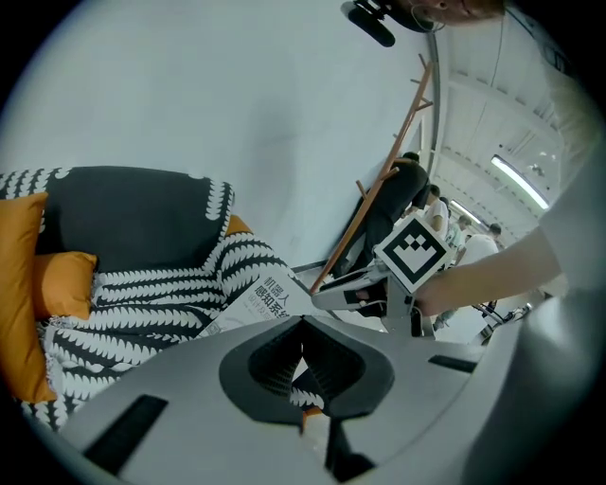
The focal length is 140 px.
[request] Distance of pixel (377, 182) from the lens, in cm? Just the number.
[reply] 54.3
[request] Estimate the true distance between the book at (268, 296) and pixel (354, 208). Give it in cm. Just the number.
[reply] 121.1
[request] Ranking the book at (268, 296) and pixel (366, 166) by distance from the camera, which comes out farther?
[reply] pixel (366, 166)
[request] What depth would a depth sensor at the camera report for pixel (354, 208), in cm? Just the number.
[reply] 125.3
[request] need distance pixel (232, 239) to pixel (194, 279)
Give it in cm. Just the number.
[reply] 18.6
